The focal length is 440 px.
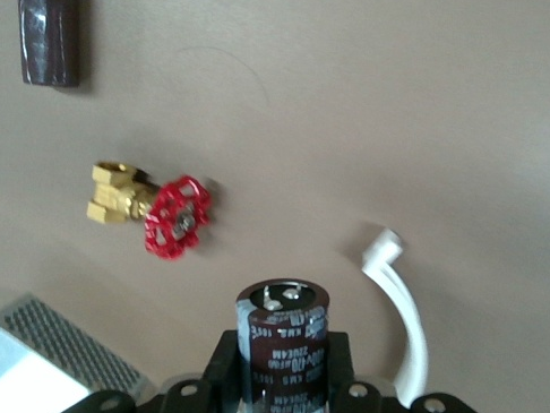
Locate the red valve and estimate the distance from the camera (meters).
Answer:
(177,218), 0.254 meters

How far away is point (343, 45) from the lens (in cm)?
25.4

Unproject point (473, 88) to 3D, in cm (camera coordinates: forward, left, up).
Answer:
(24.7, -11.6, 6.9)

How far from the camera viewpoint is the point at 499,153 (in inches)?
9.93

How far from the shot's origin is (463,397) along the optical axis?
0.294m

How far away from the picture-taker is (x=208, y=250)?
29.8 cm

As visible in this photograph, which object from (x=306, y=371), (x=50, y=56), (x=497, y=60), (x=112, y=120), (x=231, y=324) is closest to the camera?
(x=306, y=371)

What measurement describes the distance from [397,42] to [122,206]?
189 millimetres

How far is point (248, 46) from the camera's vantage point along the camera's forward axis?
263 mm

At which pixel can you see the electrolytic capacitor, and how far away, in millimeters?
(282,354), 132 millimeters

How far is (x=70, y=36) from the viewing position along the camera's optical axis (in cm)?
26.8

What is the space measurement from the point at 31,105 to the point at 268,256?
0.182 metres

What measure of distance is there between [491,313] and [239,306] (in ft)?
0.685

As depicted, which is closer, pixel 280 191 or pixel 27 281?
pixel 280 191

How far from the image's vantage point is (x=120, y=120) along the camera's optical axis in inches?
11.31

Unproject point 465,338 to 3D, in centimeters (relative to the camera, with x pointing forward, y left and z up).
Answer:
(28.3, -12.8, -8.9)

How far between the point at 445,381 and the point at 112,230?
0.822ft

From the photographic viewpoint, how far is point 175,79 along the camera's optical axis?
27.5 centimetres

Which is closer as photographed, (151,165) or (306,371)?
(306,371)
